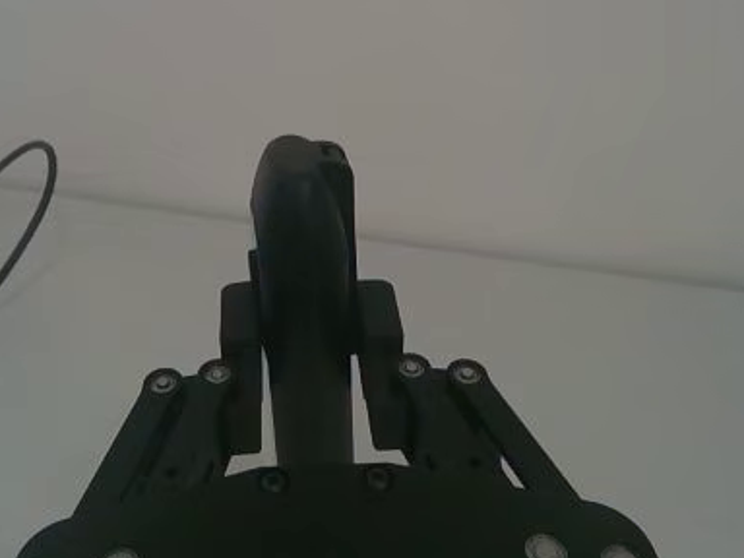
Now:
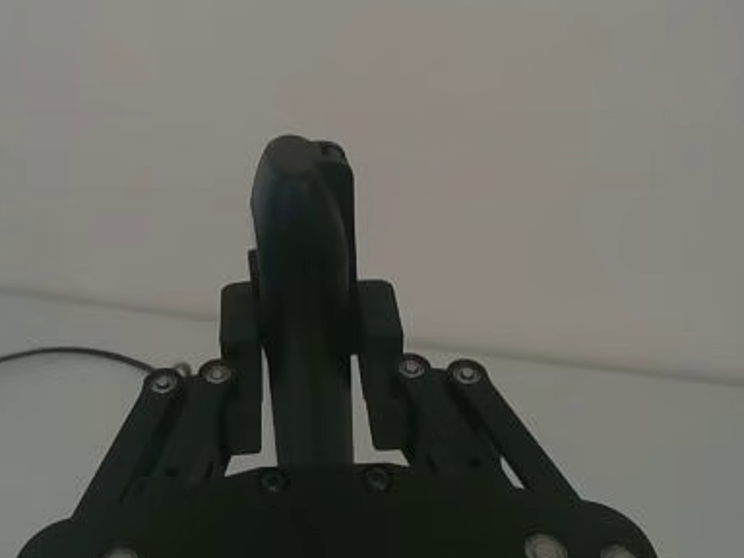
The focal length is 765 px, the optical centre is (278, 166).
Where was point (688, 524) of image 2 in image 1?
[531, 391]
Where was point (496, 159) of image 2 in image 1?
[366, 10]
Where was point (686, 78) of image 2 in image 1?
out of view
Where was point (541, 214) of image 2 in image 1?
[405, 76]
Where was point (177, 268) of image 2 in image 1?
out of view
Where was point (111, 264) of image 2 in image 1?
out of view
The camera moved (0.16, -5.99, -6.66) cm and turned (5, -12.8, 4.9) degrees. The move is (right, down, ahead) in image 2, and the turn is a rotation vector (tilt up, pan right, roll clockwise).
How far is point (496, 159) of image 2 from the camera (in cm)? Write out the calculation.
Match in image 1: (366, 10)
Lens distortion: small
Corrected for the turn = (366, 10) rotated by (-5, 12.8, -4.9) degrees = (532, 58)
Shift in y = 58 − 159 = -101 px
Pixels from centre = 58 − 166 = -108 px
Depth = (focal length × move down − pixels from centre × move ahead) / shift = (765 × (-5.99) − (-108) × (-6.66)) / (-101) = (-4582.35 − 719.28) / (-101) = -5301.63 / (-101) = 52.5 cm
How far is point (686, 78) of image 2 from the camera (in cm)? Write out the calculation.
Match in image 1: out of view, so can't triangulate
Estimated depth ≈ 45.1 cm
